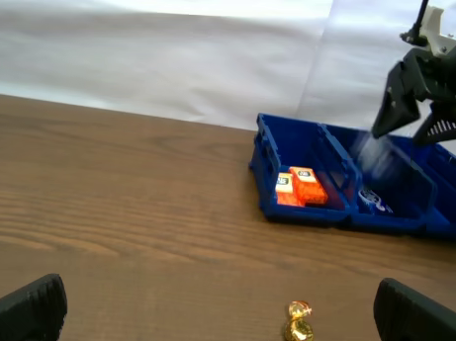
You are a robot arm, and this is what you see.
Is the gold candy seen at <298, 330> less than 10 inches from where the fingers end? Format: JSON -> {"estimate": true}
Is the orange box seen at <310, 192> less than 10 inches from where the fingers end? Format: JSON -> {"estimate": false}
